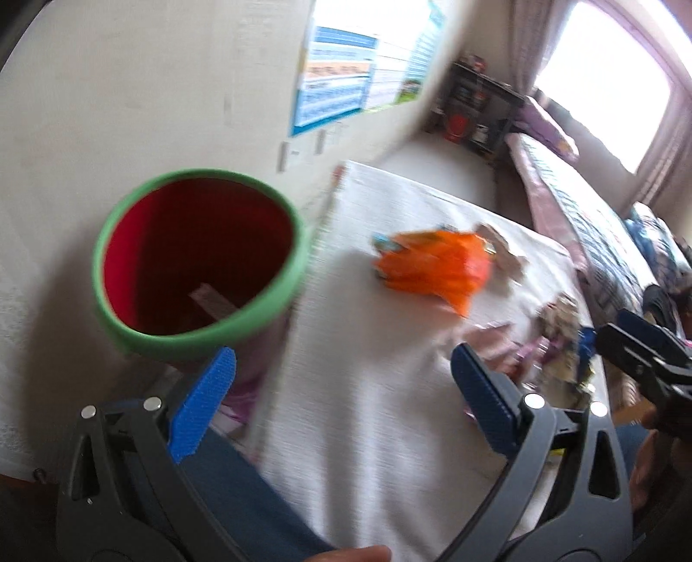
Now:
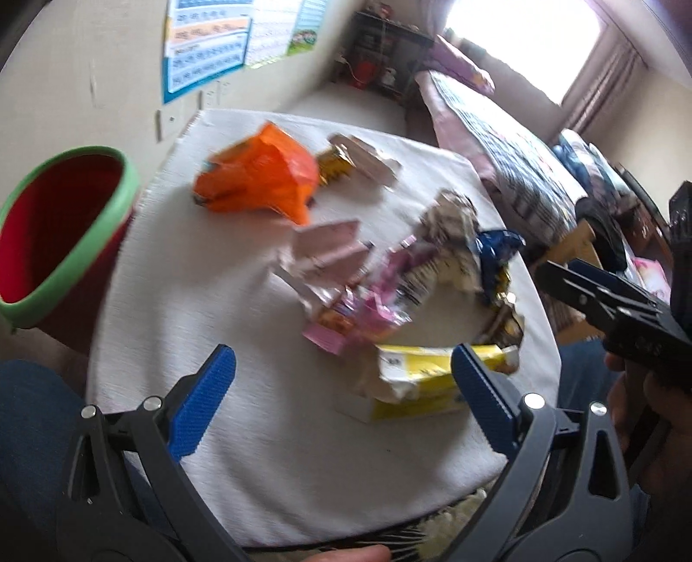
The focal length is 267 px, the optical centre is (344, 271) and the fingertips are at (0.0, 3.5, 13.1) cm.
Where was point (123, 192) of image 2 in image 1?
[303, 249]
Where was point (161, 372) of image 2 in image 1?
[352, 438]
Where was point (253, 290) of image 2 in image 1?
[424, 369]
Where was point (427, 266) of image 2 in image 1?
[548, 362]
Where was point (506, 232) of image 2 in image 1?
[595, 331]
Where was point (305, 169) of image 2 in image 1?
[479, 269]
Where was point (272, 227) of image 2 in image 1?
[436, 312]
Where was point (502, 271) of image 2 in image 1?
[588, 366]
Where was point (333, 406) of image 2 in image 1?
[474, 467]
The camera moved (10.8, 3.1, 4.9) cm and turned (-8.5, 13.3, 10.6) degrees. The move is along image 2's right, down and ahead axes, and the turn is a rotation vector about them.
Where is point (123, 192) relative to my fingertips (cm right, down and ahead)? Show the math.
In image 1: (303, 249)
Lens distortion: too large to triangulate
Estimated depth ≈ 17.8 cm
Right of the camera ≈ -20.9 cm
Down from the camera ≈ -7.5 cm
From the fingertips = (right, down, depth) - fingertips = (-20.9, -7.5, 17.8) - (0.0, 3.5, 13.1) = (-20.9, -11.0, 4.7) cm
If I closed now, would that point be between the fingertips? no
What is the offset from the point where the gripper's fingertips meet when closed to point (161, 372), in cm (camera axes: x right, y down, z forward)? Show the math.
In image 1: (352, 438)
Lens distortion: too large to triangulate
Estimated depth ≈ 14.7 cm
Right of the camera ≈ -13.1 cm
Down from the camera ≈ 7.2 cm
From the fingertips = (right, down, depth) - fingertips = (-13.1, 7.2, 14.7) - (0.0, 3.5, 13.1) = (-13.1, 3.7, 1.6) cm
If I closed now, would that point be between the fingertips? no
